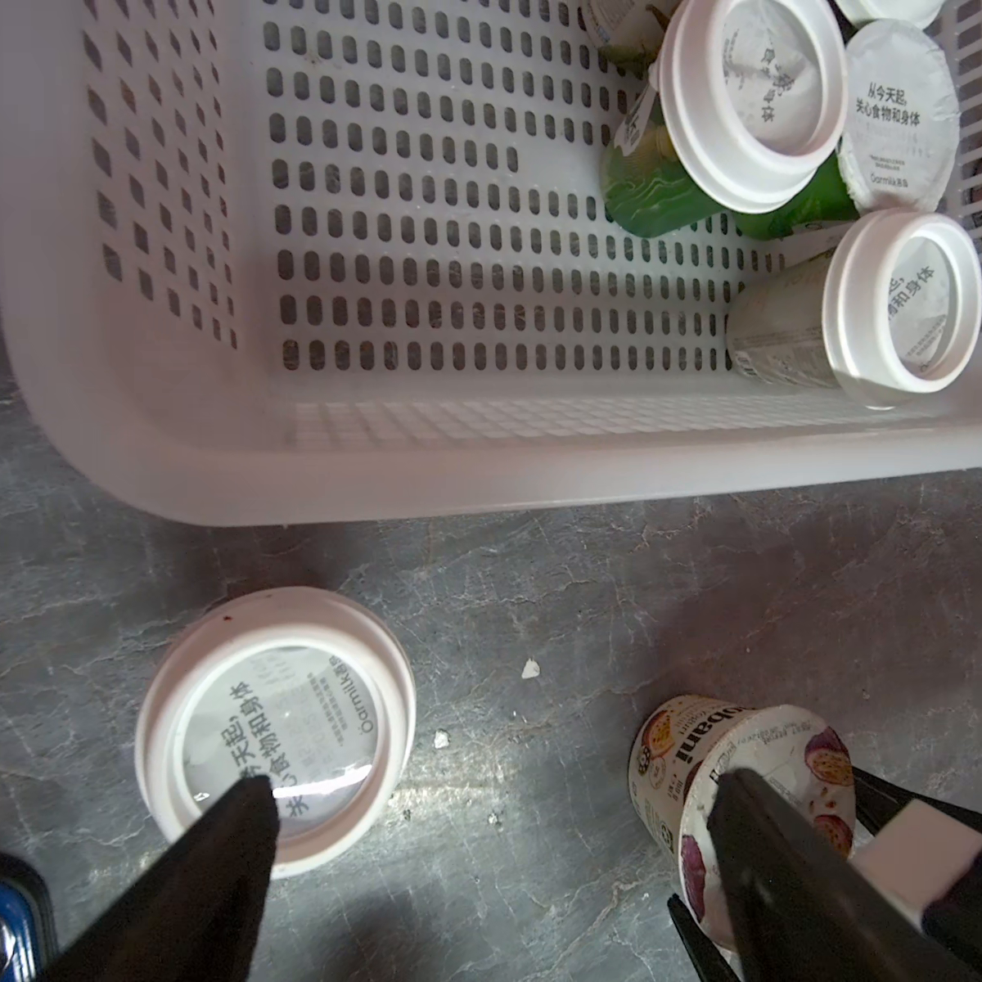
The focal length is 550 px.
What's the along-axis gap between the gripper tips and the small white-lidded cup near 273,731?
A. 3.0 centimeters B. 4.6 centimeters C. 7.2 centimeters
B

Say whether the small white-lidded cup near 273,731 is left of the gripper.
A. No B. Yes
B

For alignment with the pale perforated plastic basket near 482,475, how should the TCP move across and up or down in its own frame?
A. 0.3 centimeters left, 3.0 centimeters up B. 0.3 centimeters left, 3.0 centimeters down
A

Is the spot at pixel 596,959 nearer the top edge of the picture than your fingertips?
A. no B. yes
A

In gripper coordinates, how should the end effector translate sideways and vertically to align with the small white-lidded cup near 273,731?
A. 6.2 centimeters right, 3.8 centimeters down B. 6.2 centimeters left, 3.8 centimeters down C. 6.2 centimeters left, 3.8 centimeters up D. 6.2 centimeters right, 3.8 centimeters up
B

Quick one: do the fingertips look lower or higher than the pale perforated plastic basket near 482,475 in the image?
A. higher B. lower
B

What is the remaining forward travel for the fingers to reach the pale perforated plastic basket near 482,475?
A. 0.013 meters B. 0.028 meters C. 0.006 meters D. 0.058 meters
D

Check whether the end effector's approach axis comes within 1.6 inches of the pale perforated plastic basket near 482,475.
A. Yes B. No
A

